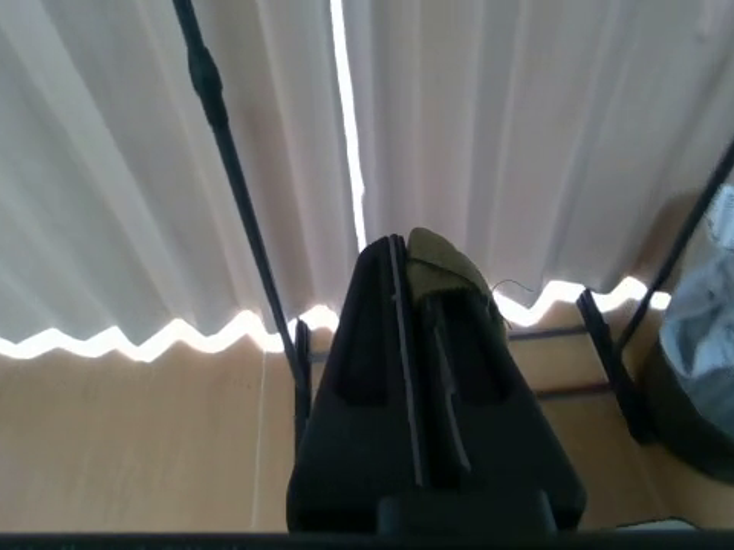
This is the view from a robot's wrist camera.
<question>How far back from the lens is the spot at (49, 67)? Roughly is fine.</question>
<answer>74 cm</answer>
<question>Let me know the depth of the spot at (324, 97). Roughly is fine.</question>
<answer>80 cm</answer>
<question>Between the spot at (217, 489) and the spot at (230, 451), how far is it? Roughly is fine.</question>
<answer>8 cm</answer>
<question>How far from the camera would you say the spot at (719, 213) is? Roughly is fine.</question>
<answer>96 cm</answer>
